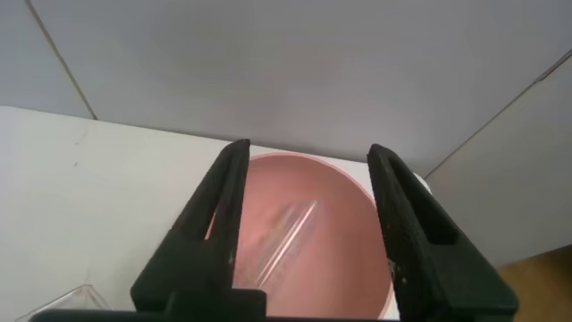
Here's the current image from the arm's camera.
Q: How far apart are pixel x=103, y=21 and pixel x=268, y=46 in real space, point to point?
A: Close to 12.6 cm.
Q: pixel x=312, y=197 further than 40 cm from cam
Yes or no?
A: No
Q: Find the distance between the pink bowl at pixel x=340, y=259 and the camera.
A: 25.4 cm.
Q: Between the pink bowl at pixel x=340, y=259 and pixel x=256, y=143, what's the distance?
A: Close to 15.8 cm.
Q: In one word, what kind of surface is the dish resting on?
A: Table
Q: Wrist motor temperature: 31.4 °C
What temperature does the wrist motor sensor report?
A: 31.4 °C
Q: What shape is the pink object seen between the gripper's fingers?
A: The pink object is round.
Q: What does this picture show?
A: A black two-fingered gripper is positioned over a round pink dish on a white surface, with pale grey panels behind it.
